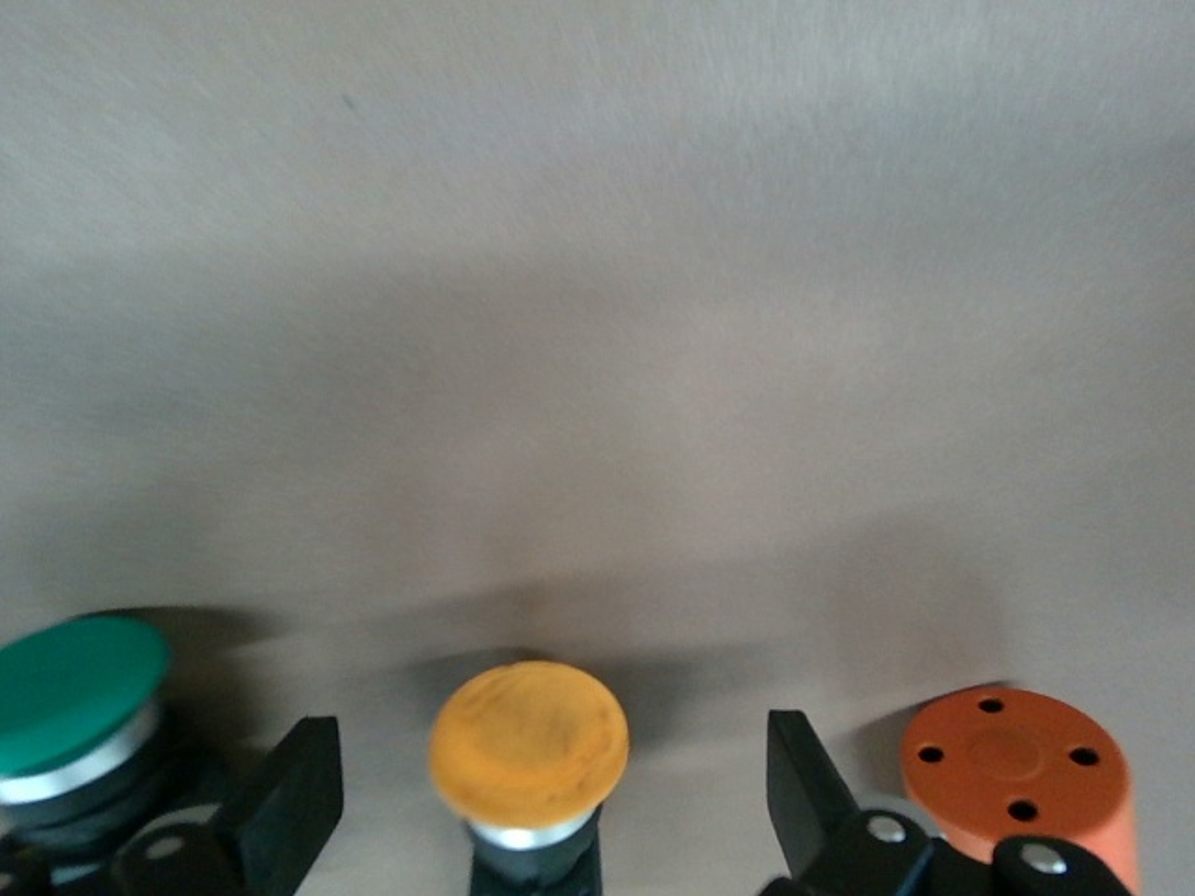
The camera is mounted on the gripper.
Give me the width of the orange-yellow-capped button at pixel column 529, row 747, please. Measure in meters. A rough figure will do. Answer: 0.04 m
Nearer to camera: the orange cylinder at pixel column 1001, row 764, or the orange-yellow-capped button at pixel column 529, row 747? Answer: the orange-yellow-capped button
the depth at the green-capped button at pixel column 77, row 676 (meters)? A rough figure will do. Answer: 0.14 m
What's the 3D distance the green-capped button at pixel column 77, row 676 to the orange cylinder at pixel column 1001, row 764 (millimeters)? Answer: 193 mm
